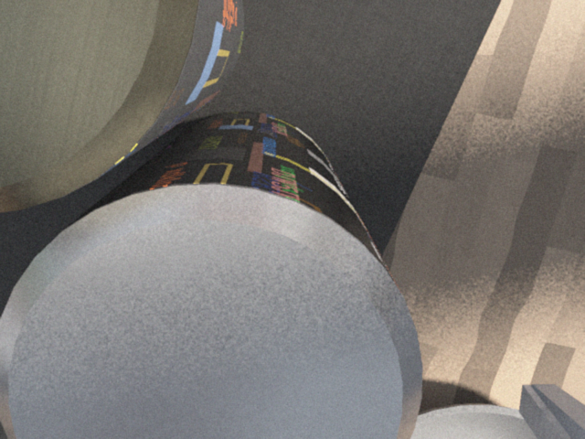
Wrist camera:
(1) is pixel (345,176) nearer to camera compared to the can at (213,305)
Answer yes or no.
Solution: No.
(2) is pixel (300,48) nearer to camera compared to pixel (520,325)
Answer yes or no.
Solution: Yes.
(3) How far does pixel (345,176) sit from the can at (213,305) in cm?
Solution: Estimated: 12.7cm.
(4) Estimate the camera's range to pixel (494,318). Answer in cm.
Solution: Approximately 21.8cm.
(5) How much distance separates the camera from pixel (25,249) in cm?
Solution: It's about 20.2cm away.
(6) Tell me the distance between pixel (25,249) and pixel (494,318). Answer in cm.
Solution: About 17.7cm.
(7) For this image, determine the depth of pixel (370,137). Answer in cm.
Solution: I'd estimate 19.5cm.
